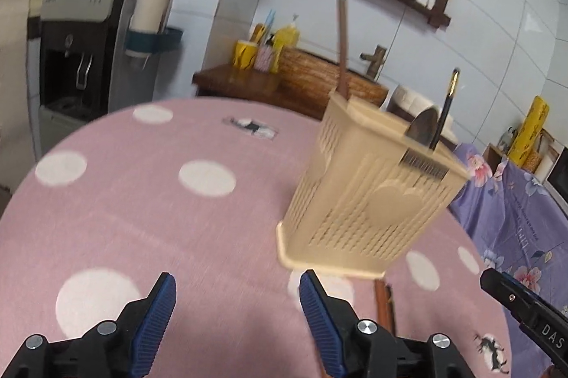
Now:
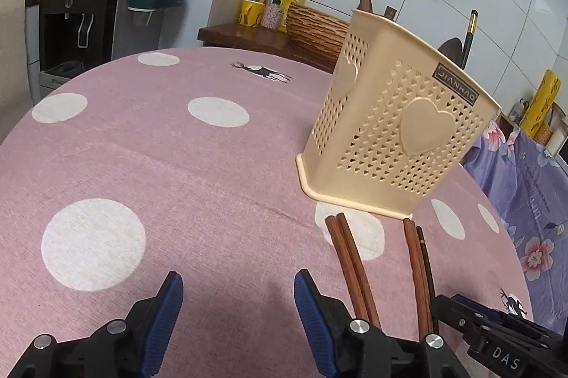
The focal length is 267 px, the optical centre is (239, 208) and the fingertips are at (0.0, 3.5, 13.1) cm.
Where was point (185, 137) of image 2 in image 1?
[176, 208]
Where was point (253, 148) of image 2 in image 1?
[237, 218]
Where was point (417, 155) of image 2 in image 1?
[385, 226]
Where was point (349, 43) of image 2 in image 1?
[325, 128]
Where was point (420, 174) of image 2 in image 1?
[388, 243]
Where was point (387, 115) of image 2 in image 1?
[357, 196]
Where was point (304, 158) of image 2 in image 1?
[283, 228]
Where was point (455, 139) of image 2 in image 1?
[423, 211]
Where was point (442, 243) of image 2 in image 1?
[412, 297]
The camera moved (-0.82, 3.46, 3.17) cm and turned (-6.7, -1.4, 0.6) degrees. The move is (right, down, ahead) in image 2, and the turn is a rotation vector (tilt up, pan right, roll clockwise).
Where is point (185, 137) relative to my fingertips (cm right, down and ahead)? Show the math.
In image 1: (176, 208)
Lens distortion: too large to triangulate
Estimated depth ≈ 23.4 cm
Right of the camera ≈ -4.9 cm
Down from the camera ≈ -6.5 cm
Offset = (right, down, depth) - fingertips = (-4.9, -6.5, 23.4) - (0.0, 3.5, 13.1) = (-4.9, -10.0, 10.3) cm
Between the fingers? no
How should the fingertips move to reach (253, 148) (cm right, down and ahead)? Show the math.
In image 1: (237, 218)
Lens distortion: small
Corrected for the turn = (237, 218) rotated by (6.7, 1.4, -0.6) degrees = (243, 187)
Parallax in y = 187 - 148 = 39 px
Pixels from centre = 187 - 208 = -21 px
Depth = (focal length * move down - pixels from centre * move ahead) / parallax = (267 * 3.46 - (-21) * 3.17) / 39 = (923.82 - (-66.57)) / 39 = 990.39 / 39 = 25.4 cm
Right of the camera = (x - centre x) * depth / focal length = (253 - 239) * 25.4 / 267 = 1.3 cm
Down from the camera = (y - centre y) * depth / focal length = (148 - 208) * 25.4 / 267 = -5.7 cm
Offset = (right, down, depth) - fingertips = (1.3, -5.7, 25.4) - (0.0, 3.5, 13.1) = (1.3, -9.2, 12.3) cm
Between the fingers? no
